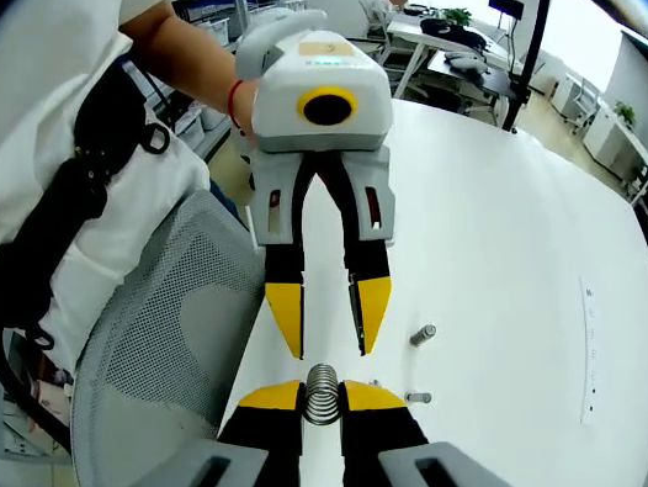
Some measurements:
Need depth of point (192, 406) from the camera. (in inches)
10.3
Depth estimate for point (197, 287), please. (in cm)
29.5
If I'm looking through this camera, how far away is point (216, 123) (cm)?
164.2
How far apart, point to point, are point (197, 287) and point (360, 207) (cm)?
24.1
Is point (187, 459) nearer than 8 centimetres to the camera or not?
Yes
